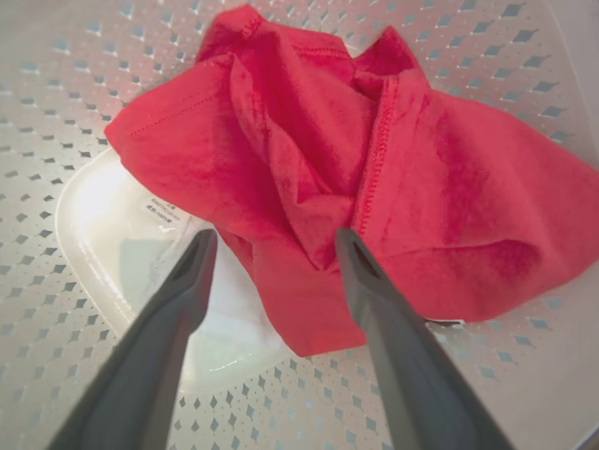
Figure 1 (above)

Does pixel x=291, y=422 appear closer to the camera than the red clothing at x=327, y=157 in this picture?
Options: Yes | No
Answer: No
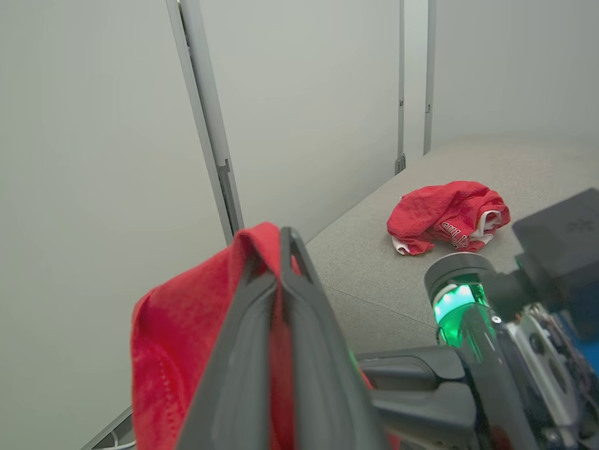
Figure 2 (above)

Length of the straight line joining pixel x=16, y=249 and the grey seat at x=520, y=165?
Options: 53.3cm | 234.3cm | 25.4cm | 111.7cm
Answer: 111.7cm
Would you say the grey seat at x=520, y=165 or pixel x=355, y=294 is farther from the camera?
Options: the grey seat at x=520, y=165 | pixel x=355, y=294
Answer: the grey seat at x=520, y=165
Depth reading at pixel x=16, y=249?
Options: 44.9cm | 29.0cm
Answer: 44.9cm
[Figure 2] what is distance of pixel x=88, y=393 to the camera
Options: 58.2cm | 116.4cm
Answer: 58.2cm
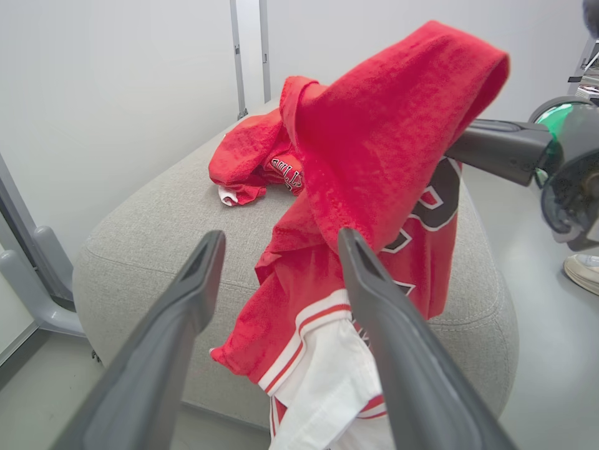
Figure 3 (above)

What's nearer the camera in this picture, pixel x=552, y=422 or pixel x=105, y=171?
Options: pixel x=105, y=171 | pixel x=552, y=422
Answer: pixel x=552, y=422
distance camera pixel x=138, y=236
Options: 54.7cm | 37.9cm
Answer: 37.9cm
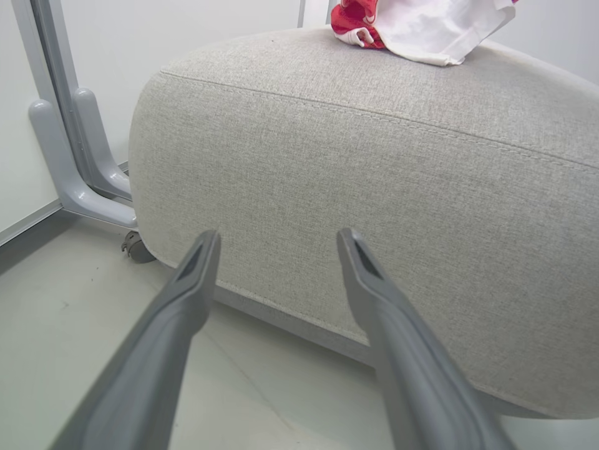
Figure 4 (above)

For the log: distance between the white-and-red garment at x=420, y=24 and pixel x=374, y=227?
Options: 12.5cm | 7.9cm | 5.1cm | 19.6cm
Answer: 19.6cm
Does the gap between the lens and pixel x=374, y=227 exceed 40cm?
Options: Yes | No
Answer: No
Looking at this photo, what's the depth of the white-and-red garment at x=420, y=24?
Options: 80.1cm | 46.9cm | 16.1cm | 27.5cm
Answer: 27.5cm
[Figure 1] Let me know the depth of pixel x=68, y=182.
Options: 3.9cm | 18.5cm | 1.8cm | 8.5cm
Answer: 18.5cm
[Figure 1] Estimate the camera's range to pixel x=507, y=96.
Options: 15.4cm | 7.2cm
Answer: 15.4cm
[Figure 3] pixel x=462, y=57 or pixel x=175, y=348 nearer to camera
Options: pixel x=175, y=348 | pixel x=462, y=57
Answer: pixel x=175, y=348
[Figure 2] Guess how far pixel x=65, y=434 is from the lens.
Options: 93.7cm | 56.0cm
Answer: 56.0cm
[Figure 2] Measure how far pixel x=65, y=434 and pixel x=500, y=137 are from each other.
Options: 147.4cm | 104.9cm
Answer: 147.4cm
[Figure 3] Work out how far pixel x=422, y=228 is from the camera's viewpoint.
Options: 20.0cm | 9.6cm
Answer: 20.0cm
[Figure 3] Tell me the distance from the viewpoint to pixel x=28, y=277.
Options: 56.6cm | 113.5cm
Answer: 56.6cm
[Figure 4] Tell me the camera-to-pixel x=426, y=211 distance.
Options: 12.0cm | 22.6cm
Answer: 22.6cm
